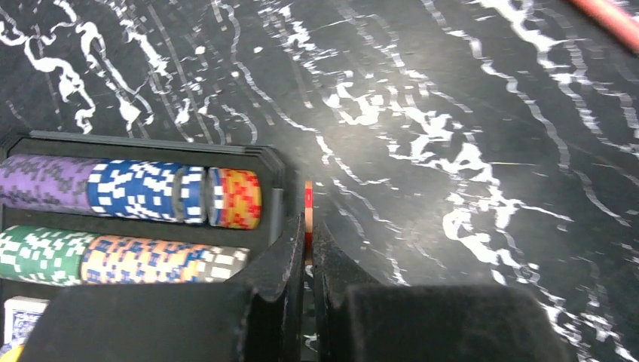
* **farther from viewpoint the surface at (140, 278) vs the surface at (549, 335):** surface at (140, 278)
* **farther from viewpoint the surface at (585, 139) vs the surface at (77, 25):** surface at (77, 25)
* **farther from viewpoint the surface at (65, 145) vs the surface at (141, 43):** surface at (141, 43)
